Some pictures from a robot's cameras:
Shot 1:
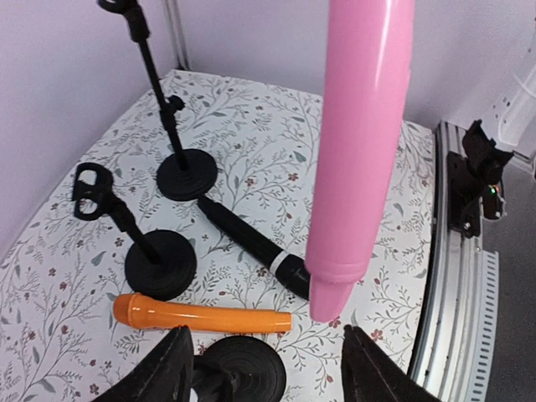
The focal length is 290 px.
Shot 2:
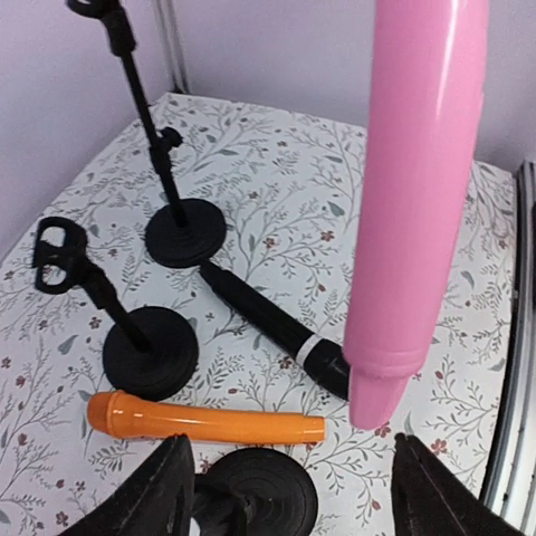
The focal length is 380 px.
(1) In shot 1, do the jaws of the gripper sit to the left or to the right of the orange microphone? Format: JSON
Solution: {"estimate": "right"}
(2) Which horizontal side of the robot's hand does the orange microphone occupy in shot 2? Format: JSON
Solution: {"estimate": "left"}
